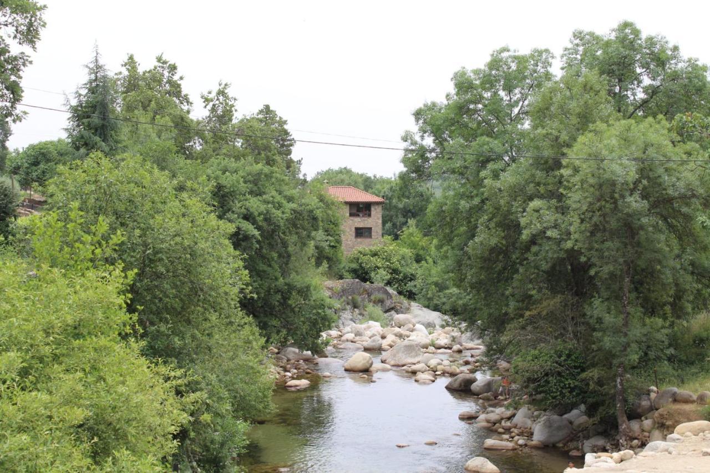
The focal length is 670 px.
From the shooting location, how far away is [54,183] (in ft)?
44.1

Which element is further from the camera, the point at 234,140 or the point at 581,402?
the point at 234,140

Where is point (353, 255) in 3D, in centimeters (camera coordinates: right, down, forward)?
(-15, 151, 5200)

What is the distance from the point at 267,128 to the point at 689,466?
3123 cm

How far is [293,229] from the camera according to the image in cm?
2702

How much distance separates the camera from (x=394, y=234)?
72.2 meters

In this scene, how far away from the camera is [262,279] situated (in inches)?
986

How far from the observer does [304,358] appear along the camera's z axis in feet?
108

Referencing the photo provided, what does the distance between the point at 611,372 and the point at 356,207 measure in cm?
4564

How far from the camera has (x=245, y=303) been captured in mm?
24922

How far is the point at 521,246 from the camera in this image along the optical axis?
20.1 m

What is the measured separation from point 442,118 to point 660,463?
636 inches

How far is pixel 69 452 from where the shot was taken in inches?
254

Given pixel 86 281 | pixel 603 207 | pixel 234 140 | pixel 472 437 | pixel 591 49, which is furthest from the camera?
pixel 234 140

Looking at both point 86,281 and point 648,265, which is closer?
point 86,281

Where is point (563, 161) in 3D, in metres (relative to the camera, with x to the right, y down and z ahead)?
(5.66, -2.04, 18.19)

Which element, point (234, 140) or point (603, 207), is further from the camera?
point (234, 140)

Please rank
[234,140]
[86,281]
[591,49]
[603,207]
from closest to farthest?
[86,281] → [603,207] → [591,49] → [234,140]

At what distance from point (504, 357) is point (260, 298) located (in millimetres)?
9025

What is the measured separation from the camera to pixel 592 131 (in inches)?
740

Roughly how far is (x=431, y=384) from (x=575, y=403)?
32.3 feet

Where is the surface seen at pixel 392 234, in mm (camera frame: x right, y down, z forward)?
(4080, -238, 71812)

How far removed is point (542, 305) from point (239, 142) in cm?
2433
